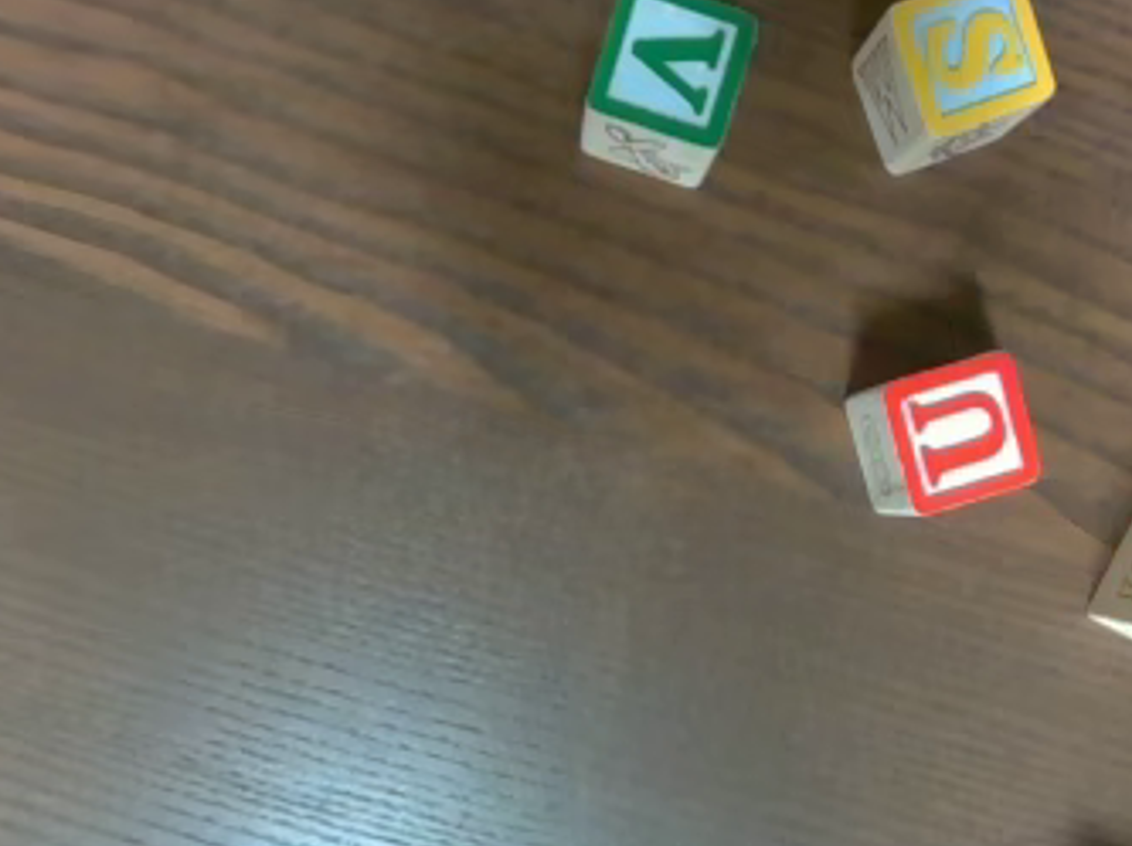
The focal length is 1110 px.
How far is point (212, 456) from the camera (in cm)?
26.6
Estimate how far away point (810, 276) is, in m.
0.267
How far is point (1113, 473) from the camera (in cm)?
27.3
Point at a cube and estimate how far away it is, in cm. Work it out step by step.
Position in the image: (678, 52)
Edges: (598, 60), (734, 105)
Apparent size = sqrt((734 - 598)**2 + (105 - 60)**2) = 143 px
Real size ~ 3.0 cm
Distance = focal length * real size / apparent size = 1110 * 3.0 / 143 = 23.3 cm
